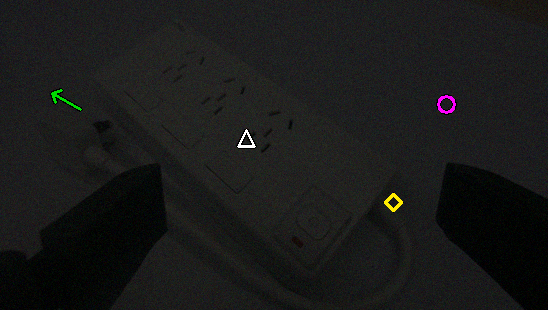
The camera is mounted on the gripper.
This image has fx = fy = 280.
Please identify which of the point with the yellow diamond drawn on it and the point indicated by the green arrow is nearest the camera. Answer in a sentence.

I'd say the point with the yellow diamond drawn on it.

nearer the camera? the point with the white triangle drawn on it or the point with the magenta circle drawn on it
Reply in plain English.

Should be the point with the white triangle drawn on it.

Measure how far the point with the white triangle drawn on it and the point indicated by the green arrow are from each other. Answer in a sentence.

I'd say 7.2in.

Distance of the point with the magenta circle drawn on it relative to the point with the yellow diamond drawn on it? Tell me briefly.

Estimated: 3.8in.

